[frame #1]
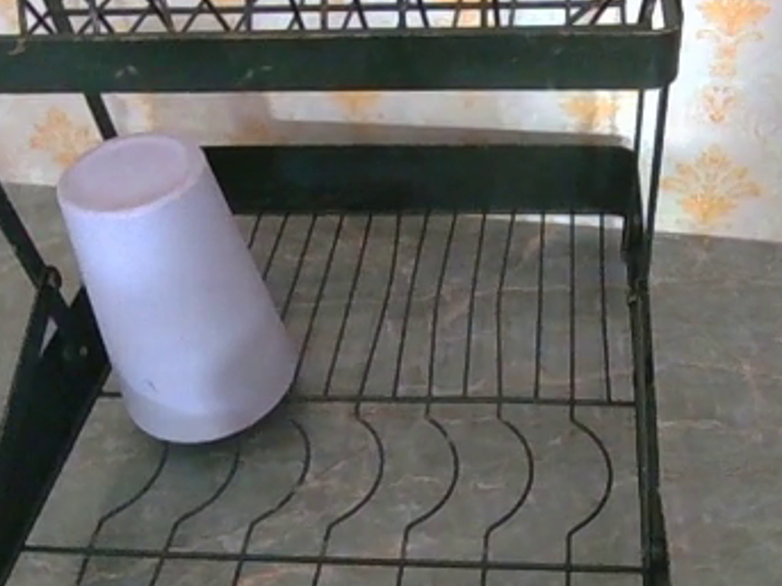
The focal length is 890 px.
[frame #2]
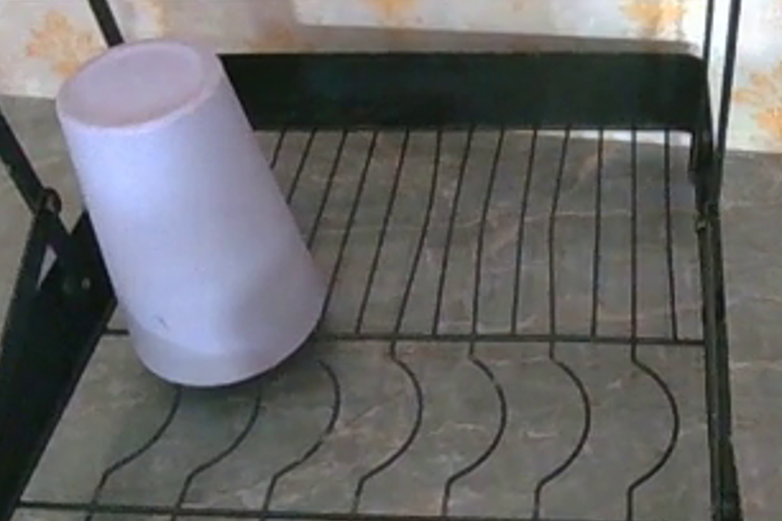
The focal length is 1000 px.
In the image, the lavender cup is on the left.
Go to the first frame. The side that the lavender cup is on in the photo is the left.
